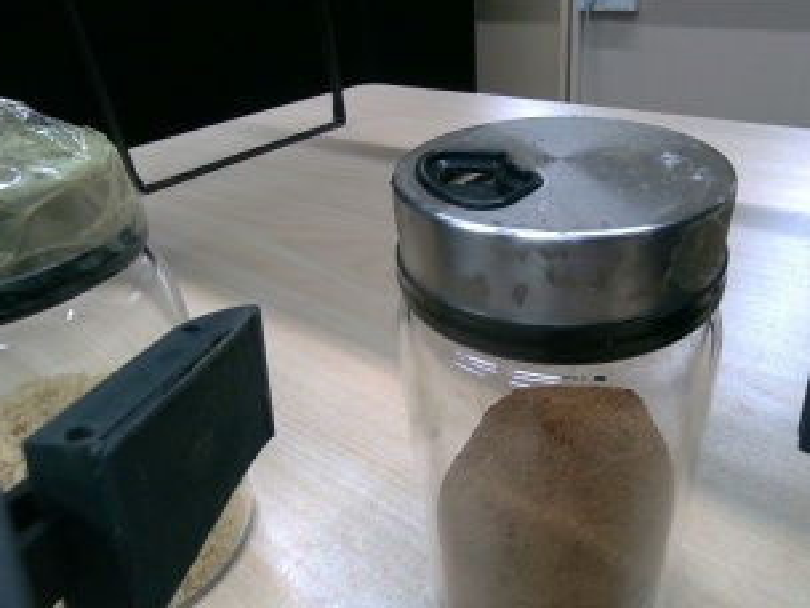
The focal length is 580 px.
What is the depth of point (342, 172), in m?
0.431
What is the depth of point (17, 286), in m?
0.099
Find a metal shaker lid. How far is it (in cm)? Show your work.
Pixel: (563, 214)
Edge pixels: (401, 240), (723, 240)
Apparent span = 723 - 401 = 322 px
Physical span: about 4.7 cm
Distance from the camera = focal length * physical span / apparent span = 580 * 4.7 / 322 = 8.5 cm
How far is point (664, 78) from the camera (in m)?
1.628
